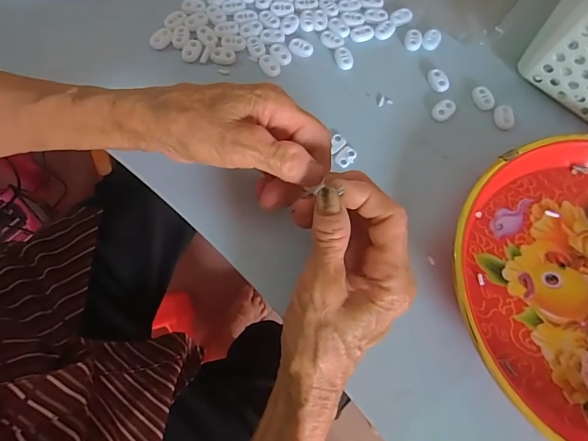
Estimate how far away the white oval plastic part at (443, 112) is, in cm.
32.9
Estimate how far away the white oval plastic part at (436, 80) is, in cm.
33.9
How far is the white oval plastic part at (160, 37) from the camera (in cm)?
34.9
